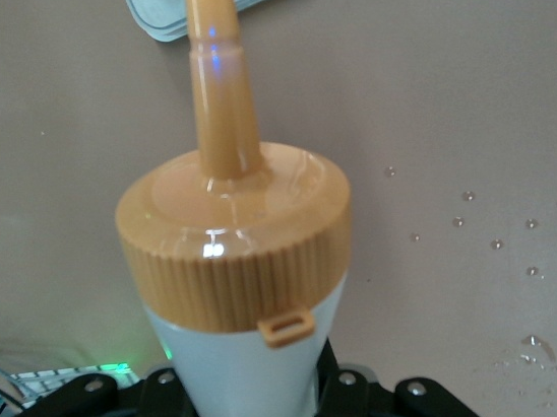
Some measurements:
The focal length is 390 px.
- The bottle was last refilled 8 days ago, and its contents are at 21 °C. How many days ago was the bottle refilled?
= The bottle was last refilled 8 days ago.
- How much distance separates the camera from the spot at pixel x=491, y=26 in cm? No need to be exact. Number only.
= 28
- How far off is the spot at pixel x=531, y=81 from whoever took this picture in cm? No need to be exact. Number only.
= 28
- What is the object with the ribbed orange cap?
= A squeeze bottle
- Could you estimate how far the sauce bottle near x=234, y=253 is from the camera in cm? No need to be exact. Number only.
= 7
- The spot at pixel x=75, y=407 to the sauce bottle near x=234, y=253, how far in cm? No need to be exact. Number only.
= 7
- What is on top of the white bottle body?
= An orange cap with a long nozzle
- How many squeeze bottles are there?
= There is one squeeze bottle.
